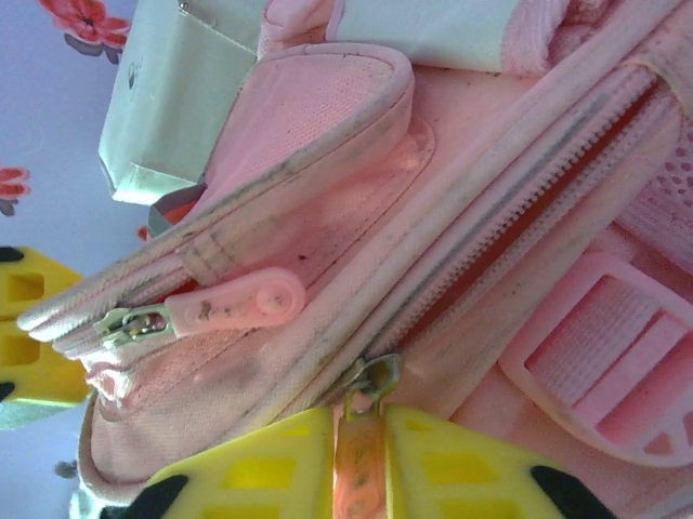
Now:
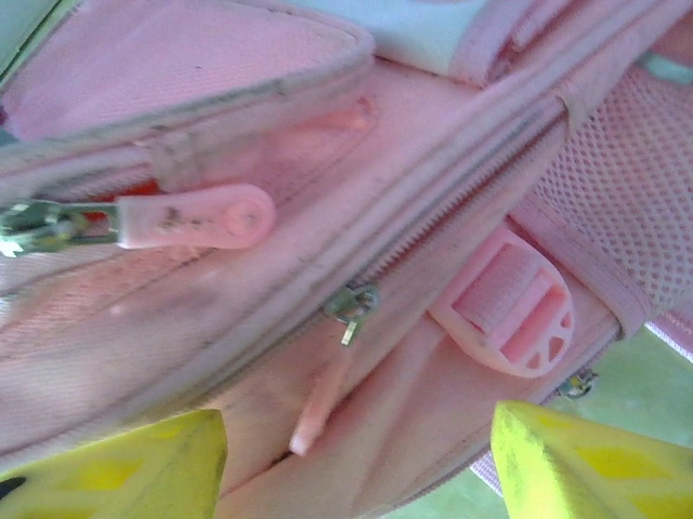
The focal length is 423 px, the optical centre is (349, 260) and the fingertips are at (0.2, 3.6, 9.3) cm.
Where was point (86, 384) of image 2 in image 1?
[177, 437]
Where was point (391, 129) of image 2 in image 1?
[439, 162]
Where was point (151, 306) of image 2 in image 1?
[216, 375]
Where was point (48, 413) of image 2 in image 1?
[159, 455]
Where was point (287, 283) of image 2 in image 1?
[303, 357]
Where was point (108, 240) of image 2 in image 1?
[165, 332]
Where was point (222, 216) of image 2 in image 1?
[251, 302]
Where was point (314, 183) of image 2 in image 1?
[357, 242]
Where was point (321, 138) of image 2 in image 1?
[367, 192]
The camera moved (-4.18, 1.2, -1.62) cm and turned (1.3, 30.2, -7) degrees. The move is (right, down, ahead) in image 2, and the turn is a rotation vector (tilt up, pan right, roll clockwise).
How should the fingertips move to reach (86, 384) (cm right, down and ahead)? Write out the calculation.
Match in image 1: (177, 437)
Lens distortion: small
Corrected for the turn = (177, 437) rotated by (-1.3, -30.2, 7) degrees = (-246, 496)
Shift in x = -246 − 86 = -332 px
Pixels from centre = -246 − 349 = -595 px
Depth = (focal length × move right − pixels from centre × move ahead) / shift = (423 × (-4.18) − (-595) × (-1.62)) / (-332) = (-1768.14 − 963.9) / (-332) = -2732.04 / (-332) = 8.2 cm
Right of the camera = (x − centre x) × depth / focal length = (86 − 349) × 8.2 / 423 = -5.1 cm
Down from the camera = (y − centre y) × depth / focal length = (384 − 260) × 8.2 / 423 = 2.4 cm
From the fingertips = (right, down, depth) − fingertips = (-5.1, 2.4, 8.2) − (0.2, 3.6, 9.3) = (-5.3, -1.2, -1.1) cm
If I closed now, would that point be between the fingertips? no
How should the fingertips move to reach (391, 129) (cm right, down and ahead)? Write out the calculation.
Match in image 1: (439, 162)
Lens distortion: small
Corrected for the turn = (439, 162) rotated by (-1.3, -30.2, 7) degrees = (222, 168)
Shift in x = 222 − 391 = -169 px
Pixels from centre = 222 − 349 = -127 px
Depth = (focal length × move right − pixels from centre × move ahead) / shift = (423 × (-4.18) − (-127) × (-1.62)) / (-169) = (-1768.14 − 205.74) / (-169) = -1973.88 / (-169) = 11.7 cm
Right of the camera = (x − centre x) × depth / focal length = (391 − 349) × 11.7 / 423 = 1.2 cm
Down from the camera = (y − centre y) × depth / focal length = (129 − 260) × 11.7 / 423 = -3.6 cm
From the fingertips = (right, down, depth) − fingertips = (1.2, -3.6, 11.7) − (0.2, 3.6, 9.3) = (1.0, -7.2, 2.4) cm
If I closed now, would that point be between the fingertips? no
